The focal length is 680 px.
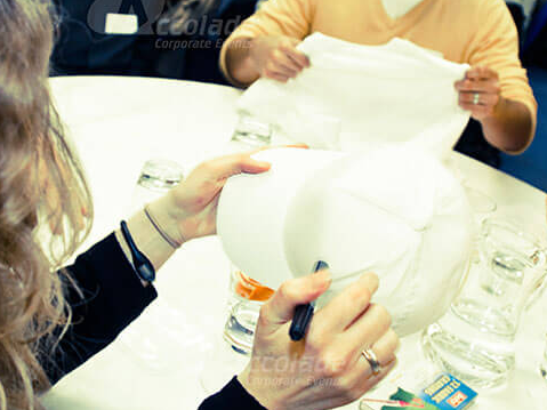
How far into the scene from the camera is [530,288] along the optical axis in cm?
124

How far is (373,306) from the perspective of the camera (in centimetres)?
81

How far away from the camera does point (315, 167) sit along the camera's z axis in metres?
0.92

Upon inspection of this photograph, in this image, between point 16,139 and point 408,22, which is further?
point 408,22

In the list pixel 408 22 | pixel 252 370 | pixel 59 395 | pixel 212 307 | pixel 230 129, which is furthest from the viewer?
pixel 408 22

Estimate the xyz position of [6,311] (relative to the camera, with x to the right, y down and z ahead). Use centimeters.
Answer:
(-26, 10, 65)

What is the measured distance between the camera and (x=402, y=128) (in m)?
1.80

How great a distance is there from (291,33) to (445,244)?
159 cm

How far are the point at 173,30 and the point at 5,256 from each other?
277 cm

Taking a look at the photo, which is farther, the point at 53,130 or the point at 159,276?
the point at 159,276

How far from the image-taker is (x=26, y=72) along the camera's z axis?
62cm

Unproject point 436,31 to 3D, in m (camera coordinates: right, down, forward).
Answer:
(0.53, -0.56, 2.21)

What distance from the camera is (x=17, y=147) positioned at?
2.03 ft

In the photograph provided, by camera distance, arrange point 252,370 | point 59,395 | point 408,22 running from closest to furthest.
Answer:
point 252,370
point 59,395
point 408,22

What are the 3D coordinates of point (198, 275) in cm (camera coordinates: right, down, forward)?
(-14, 13, 127)

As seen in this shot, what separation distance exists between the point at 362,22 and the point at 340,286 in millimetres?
1585

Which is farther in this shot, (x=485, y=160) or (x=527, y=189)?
(x=485, y=160)

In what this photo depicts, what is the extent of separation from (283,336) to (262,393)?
7 centimetres

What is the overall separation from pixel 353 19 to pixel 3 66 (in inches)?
71.7

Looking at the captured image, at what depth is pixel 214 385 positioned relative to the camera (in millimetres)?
1022

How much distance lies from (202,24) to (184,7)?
0.68 feet

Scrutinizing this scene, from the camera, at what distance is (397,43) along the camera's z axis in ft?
5.70

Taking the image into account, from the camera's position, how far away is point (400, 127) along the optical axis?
5.92ft
